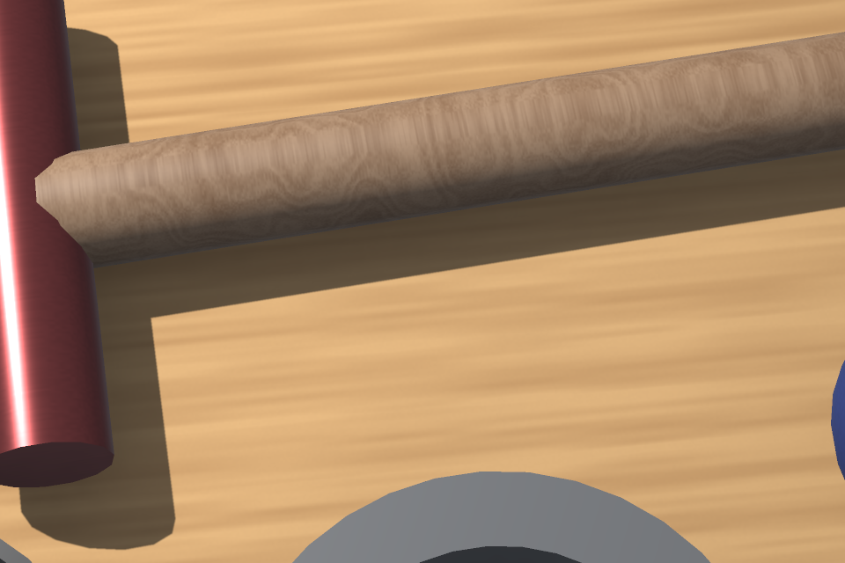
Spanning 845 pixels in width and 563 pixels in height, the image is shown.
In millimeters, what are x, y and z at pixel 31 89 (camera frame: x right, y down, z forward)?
(-82, -40, 408)

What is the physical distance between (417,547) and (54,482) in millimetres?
81

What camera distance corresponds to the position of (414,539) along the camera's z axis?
37.0 centimetres

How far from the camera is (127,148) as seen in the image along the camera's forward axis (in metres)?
0.41

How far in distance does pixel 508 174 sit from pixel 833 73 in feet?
0.23

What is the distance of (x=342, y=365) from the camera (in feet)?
1.34

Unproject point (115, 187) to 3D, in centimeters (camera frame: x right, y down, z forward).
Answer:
(-6.3, -1.9, 39.9)

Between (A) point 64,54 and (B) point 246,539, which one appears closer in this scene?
(B) point 246,539

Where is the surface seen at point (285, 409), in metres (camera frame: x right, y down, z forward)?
(-0.029, 0.027, 0.406)

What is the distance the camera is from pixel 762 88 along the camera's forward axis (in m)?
0.41

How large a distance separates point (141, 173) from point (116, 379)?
44mm

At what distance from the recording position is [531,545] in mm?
369

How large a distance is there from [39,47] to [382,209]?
8.1 centimetres

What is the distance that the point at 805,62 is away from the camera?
1.338ft

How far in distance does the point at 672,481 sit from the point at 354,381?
0.07 m

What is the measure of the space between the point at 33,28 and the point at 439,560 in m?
0.14

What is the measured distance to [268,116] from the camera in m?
0.43

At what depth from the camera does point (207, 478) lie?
40.1cm

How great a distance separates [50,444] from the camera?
0.38 m
